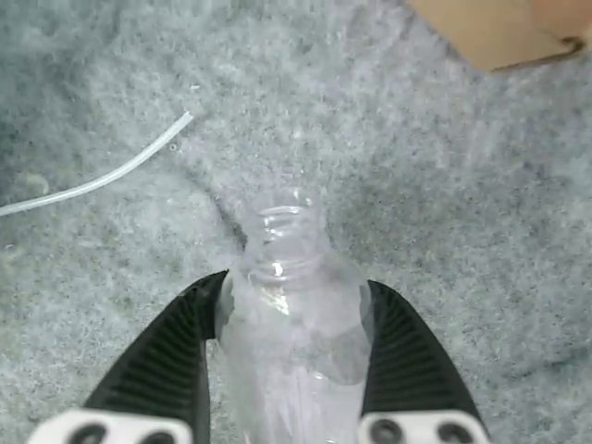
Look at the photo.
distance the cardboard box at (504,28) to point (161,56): 114 millimetres
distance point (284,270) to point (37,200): 110 millimetres
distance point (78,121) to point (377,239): 125 millimetres
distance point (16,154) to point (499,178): 189 millimetres
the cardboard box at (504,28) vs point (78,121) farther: Point (78,121)
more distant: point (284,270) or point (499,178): Point (499,178)
